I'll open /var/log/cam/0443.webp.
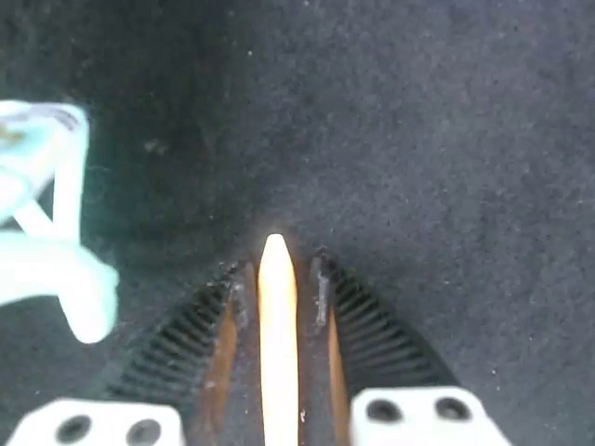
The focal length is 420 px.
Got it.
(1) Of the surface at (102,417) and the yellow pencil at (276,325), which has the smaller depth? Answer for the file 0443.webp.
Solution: the surface at (102,417)
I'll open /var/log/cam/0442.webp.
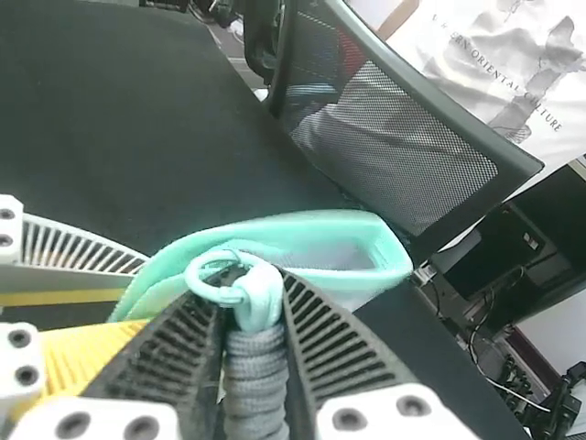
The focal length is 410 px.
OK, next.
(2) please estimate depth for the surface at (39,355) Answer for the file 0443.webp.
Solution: 128 millimetres
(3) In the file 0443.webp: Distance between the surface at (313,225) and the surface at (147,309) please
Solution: 55 millimetres
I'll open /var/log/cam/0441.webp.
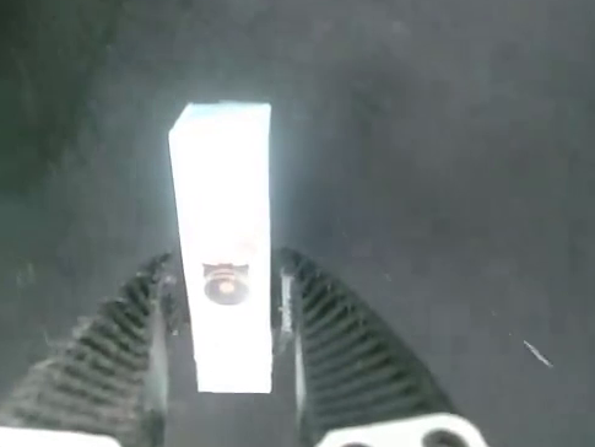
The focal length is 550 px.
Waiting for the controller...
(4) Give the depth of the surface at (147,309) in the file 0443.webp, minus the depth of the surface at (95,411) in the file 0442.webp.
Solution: 56 millimetres
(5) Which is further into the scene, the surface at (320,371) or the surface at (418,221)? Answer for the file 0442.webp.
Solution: the surface at (418,221)
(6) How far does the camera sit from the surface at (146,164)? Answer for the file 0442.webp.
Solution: 420 millimetres
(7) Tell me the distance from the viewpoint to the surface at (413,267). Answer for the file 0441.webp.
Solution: 173 millimetres
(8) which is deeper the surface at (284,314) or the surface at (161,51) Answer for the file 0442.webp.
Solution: the surface at (161,51)
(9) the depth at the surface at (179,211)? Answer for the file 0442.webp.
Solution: 403 millimetres
